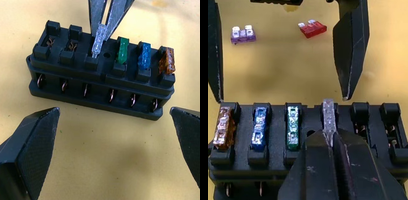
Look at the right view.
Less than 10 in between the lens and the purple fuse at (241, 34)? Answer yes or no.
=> yes
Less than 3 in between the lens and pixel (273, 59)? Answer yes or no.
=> no
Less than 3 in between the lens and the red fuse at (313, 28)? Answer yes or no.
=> no
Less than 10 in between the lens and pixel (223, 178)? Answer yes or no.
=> yes
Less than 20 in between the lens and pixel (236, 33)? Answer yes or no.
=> yes
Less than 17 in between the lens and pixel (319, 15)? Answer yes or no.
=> yes
